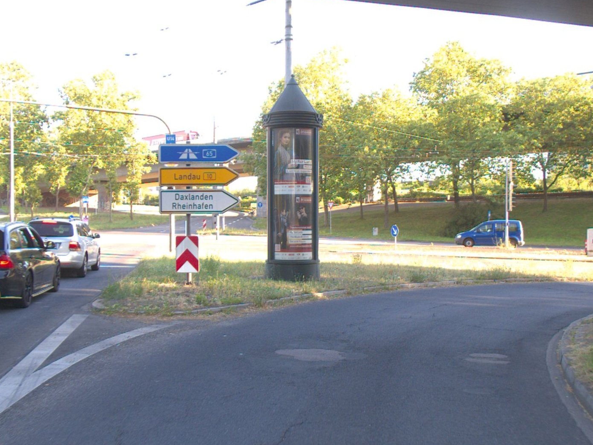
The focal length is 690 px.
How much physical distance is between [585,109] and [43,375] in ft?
229

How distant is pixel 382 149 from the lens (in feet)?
202

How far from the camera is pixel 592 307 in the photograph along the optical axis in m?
16.7

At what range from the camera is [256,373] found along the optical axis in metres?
7.45

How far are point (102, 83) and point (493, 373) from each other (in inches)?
2870

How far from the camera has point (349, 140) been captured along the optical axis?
212ft

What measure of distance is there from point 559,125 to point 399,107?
1560 cm

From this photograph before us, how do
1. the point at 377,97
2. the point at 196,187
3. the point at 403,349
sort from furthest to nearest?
1. the point at 377,97
2. the point at 196,187
3. the point at 403,349

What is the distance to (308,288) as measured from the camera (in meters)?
16.7

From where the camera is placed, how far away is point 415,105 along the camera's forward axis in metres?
74.8

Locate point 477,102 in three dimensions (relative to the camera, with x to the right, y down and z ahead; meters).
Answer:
(16.22, -10.21, 62.92)

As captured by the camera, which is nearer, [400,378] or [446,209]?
[400,378]

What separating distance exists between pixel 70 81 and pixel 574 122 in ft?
167

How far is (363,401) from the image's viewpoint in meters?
6.60

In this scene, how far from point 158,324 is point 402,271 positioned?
533 inches

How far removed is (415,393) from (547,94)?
71.1m

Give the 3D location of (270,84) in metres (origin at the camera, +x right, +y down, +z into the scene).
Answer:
(-2.64, -13.17, 69.47)

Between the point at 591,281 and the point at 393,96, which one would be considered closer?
the point at 591,281

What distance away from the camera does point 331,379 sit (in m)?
7.40

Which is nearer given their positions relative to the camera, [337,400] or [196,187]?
[337,400]

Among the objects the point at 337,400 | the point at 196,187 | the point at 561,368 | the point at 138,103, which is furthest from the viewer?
the point at 138,103

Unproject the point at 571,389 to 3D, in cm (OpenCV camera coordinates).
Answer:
(292, 168, 748)

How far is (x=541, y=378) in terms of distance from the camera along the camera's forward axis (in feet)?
26.4
